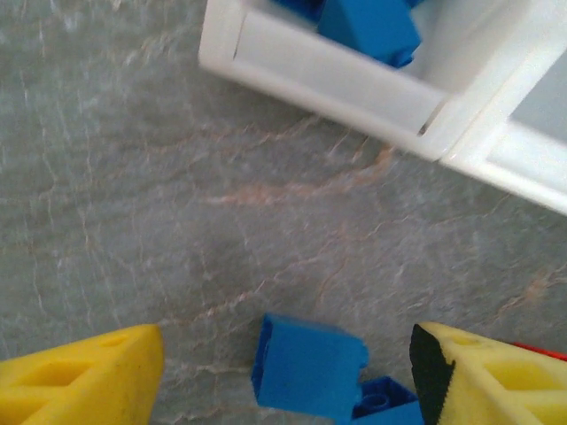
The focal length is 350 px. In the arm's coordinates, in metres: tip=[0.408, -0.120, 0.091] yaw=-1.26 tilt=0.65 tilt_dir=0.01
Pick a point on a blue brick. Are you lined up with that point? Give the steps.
Blue brick: pixel (311, 367)
Going straight down, the gripper lands at: (251, 312)
Gap right in the image ≈ 0.020 m
Gap up in the image ≈ -0.019 m
Image right, in the arm's axes = (cos(yaw), sin(yaw)) = (cos(-1.26), sin(-1.26)) = (0.306, -0.952)
Image up, in the arm's axes = (-sin(yaw), cos(yaw)) = (0.952, 0.306)
Move = gap right × image right + gap up × image up = 0.020 × (0.306, -0.952) + (-0.019) × (0.952, 0.306) = (-0.012, -0.025) m
New position = tip + move = (0.408, -0.120) + (-0.012, -0.025) = (0.396, -0.145) m
Length of the move = √((-0.012)² + (-0.025)²) = 0.028 m
Lined up (within 0.02 m)? 0.028 ≥ 0.02, so no
